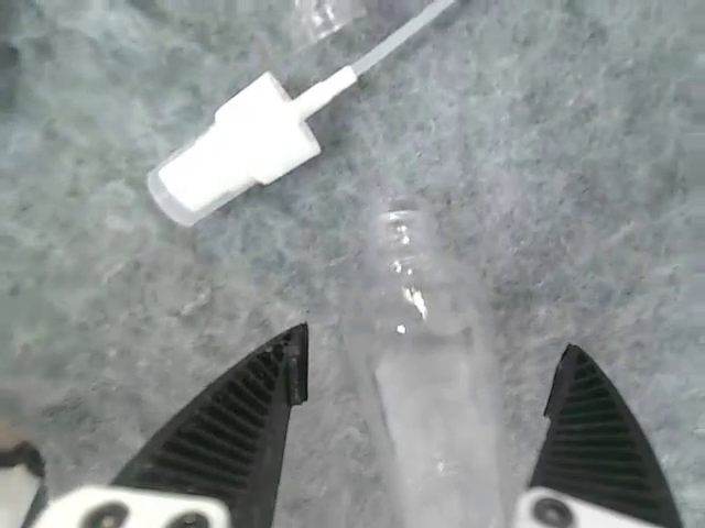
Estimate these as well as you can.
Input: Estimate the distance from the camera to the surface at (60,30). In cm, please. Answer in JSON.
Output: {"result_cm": 12.7}
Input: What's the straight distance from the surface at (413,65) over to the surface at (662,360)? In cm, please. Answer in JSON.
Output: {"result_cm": 13.7}
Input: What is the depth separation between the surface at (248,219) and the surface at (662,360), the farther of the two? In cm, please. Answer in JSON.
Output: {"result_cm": 3.0}
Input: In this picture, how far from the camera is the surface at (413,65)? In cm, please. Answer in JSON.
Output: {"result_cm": 13.8}
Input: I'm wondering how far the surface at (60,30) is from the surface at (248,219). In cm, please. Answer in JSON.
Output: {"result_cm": 6.8}
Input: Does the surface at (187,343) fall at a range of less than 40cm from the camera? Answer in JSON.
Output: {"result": true}
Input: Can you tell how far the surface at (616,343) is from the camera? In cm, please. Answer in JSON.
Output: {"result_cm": 17.7}
